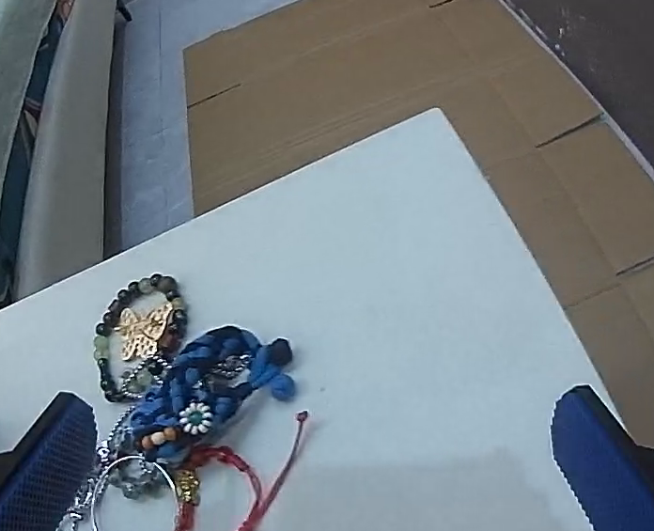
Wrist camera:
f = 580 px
Tell me the distance between point (542,253) and point (177,101).
a. 166.6 cm b. 85.0 cm
Answer:
b.
I'm trying to tell which is farther from the camera, point (542,253) or point (177,101).
a. point (542,253) b. point (177,101)
Answer:
b.
How far is point (371,83) from where the picture was taken?
a. 321.8 cm b. 103.4 cm c. 220.4 cm d. 151.0 cm
Answer:
b.
Which would the camera see as farther away: point (288,352) or point (406,82)?
a. point (406,82) b. point (288,352)
Answer:
a.
